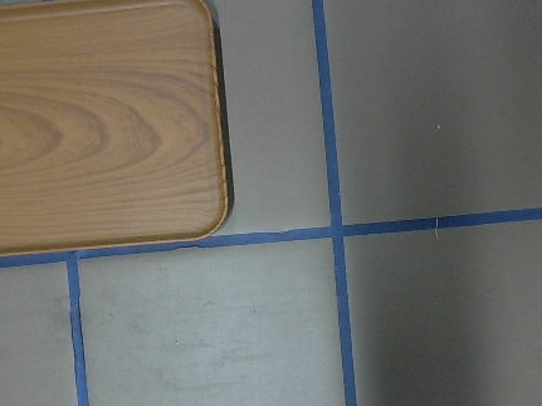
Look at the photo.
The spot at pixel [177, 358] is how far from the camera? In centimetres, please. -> It's about 52.8 cm away.
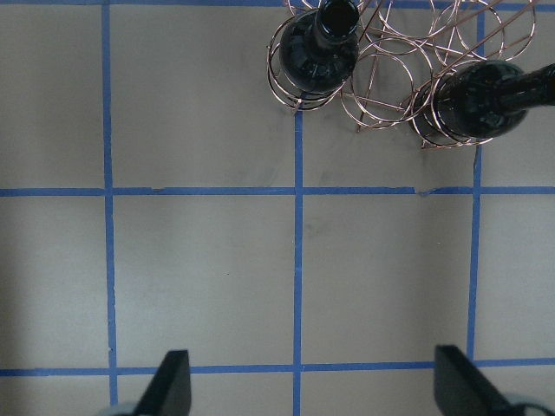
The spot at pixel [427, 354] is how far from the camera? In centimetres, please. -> It's about 54.7 cm away.
